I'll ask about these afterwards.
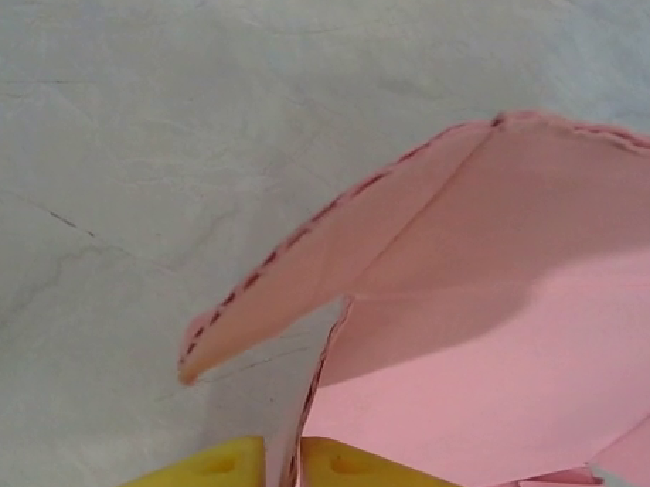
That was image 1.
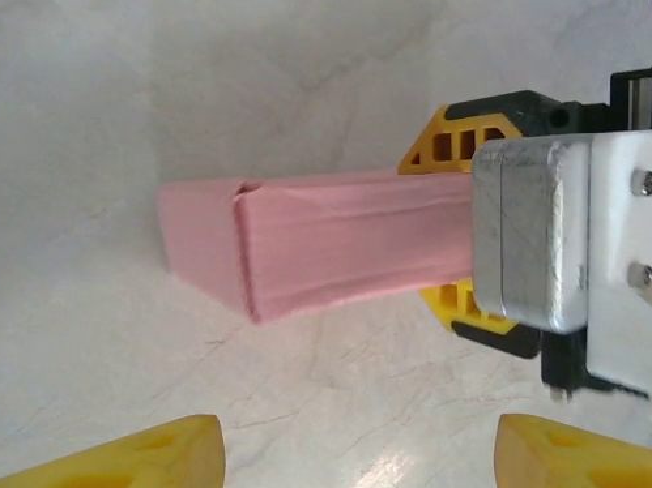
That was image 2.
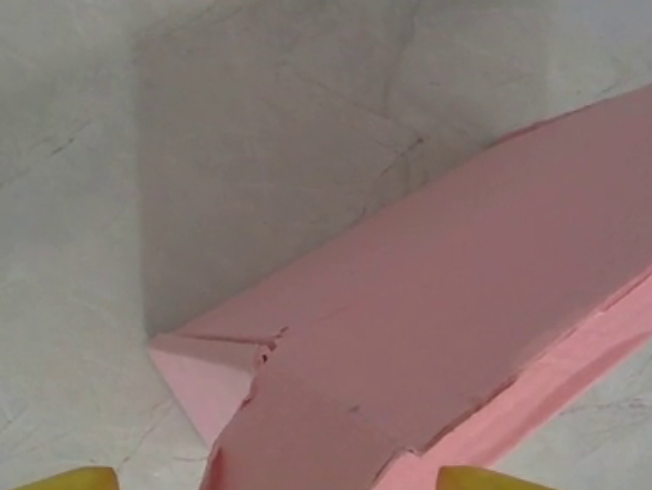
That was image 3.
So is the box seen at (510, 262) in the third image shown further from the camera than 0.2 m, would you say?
No.

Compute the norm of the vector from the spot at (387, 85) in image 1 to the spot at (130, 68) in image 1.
About 0.136 m.

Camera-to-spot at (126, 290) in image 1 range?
It's about 0.197 m away.

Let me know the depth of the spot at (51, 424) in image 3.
Its depth is about 0.196 m.

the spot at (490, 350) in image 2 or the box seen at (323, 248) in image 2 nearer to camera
The box seen at (323, 248) in image 2, I think.

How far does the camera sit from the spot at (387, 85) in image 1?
0.301 m, roughly.

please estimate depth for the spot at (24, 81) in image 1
I'd estimate 0.203 m.

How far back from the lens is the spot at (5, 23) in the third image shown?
Its depth is about 0.202 m.

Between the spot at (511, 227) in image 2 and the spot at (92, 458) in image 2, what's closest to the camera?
The spot at (92, 458) in image 2 is the nearer one.

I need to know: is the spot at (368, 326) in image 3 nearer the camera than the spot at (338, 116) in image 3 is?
Yes.

